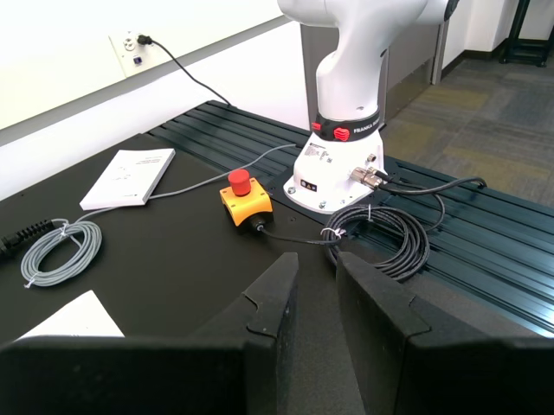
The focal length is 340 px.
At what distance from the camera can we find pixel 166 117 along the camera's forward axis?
3.807ft

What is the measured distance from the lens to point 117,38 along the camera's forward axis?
940mm

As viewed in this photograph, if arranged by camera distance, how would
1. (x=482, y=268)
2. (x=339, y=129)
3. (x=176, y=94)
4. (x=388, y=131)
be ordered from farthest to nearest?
(x=388, y=131)
(x=176, y=94)
(x=339, y=129)
(x=482, y=268)

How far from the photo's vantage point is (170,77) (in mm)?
1117

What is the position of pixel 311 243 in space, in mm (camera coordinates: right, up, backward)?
(40, -55, -528)

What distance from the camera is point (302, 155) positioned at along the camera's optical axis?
2.134 ft

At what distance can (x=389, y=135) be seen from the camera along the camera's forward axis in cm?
242.3

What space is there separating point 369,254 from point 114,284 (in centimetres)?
42.9

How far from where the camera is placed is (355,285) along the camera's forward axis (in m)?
0.083

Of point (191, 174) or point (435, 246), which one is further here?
point (191, 174)

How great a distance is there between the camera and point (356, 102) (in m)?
0.564

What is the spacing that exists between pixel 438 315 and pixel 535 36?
4.047 meters

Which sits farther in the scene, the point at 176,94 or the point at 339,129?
the point at 176,94

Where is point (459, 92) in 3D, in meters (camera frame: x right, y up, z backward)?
(1.468, 0.986, -2.834)

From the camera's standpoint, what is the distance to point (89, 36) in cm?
89.1

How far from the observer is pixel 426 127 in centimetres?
244.6

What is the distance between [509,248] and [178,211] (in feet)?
1.983

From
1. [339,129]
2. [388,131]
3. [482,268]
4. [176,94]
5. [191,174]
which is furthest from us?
[388,131]

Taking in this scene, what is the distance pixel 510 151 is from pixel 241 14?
5.956 ft

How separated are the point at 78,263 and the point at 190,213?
21.9 centimetres

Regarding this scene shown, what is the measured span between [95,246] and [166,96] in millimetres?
676

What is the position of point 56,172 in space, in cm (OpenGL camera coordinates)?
(-66.1, 10.4, -96.6)

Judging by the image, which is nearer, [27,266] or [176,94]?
[27,266]
